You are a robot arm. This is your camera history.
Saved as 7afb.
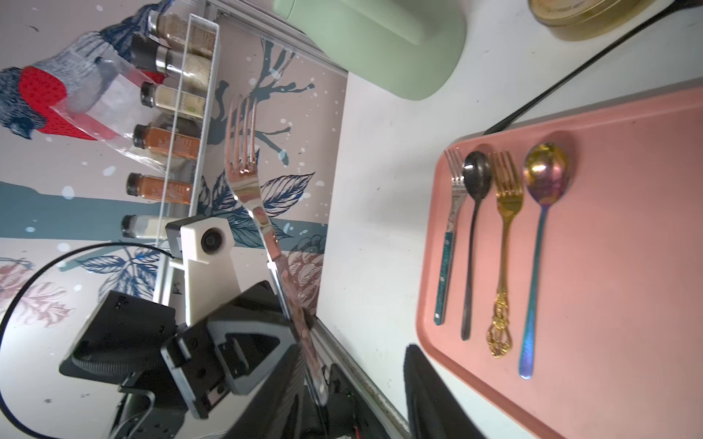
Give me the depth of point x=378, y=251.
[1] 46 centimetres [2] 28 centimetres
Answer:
[1]
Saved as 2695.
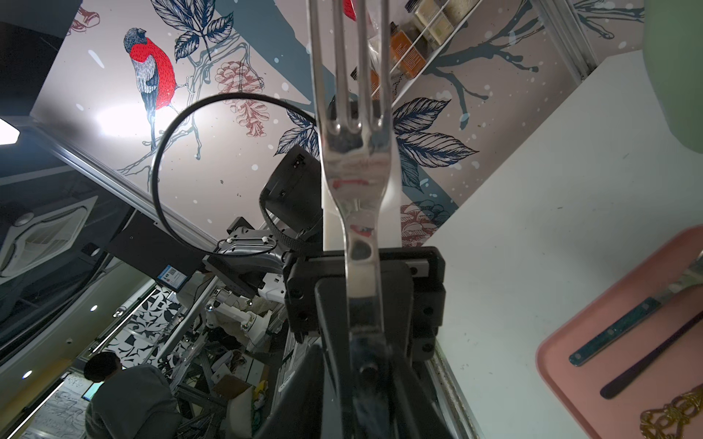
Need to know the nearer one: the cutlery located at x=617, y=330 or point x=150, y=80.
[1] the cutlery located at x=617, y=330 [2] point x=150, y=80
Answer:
[1]
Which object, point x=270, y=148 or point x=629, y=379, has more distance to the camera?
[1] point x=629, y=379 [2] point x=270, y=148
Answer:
[2]
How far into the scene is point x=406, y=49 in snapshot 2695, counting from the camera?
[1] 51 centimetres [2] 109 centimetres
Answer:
[1]
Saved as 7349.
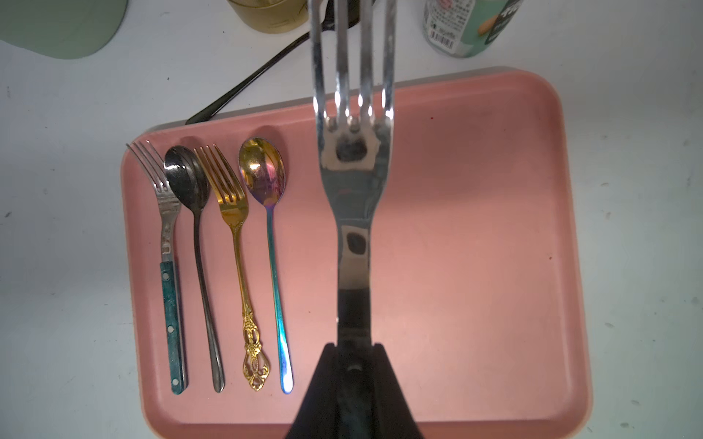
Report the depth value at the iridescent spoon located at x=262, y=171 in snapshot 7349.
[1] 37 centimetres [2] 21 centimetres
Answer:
[2]
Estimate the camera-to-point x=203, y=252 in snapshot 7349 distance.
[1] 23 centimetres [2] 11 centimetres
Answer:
[1]
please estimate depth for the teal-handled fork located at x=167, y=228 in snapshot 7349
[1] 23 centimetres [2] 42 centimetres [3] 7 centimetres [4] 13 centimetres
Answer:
[1]
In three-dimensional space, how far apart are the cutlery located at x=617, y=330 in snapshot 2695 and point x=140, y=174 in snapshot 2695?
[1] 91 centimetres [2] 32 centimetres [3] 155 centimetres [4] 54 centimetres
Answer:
[1]
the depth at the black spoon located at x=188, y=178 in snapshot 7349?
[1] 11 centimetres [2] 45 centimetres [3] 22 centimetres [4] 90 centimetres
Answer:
[3]
